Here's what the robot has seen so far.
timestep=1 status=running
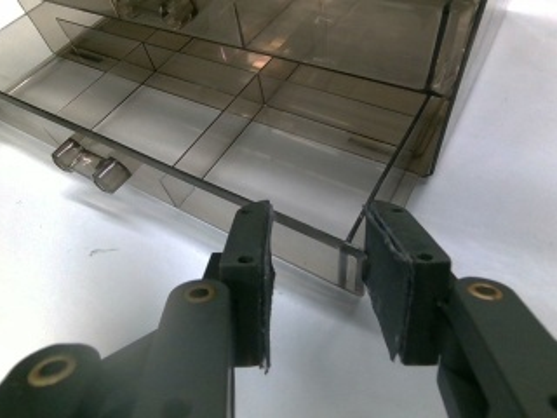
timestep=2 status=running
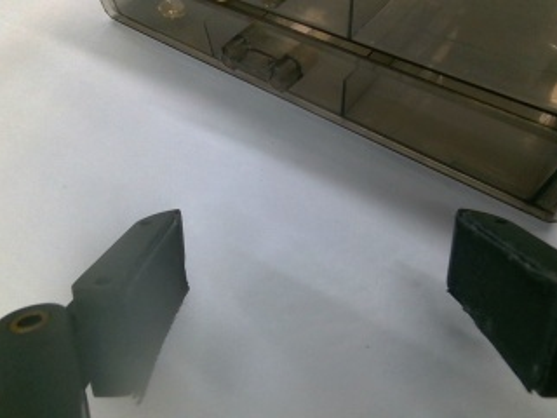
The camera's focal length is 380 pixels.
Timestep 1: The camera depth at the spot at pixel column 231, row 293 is 71 millimeters.
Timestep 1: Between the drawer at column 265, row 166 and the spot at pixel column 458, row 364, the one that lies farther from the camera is the drawer at column 265, row 166.
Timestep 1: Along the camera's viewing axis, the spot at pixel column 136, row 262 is 145 millimeters out.
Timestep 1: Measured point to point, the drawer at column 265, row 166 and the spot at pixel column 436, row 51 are 79 millimeters apart.
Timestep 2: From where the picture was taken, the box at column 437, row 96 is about 116 millimeters away.
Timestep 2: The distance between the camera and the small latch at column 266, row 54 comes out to 148 millimeters.
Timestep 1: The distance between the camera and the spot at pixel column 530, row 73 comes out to 172 millimeters.
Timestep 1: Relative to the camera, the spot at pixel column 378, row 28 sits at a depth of 113 millimeters.
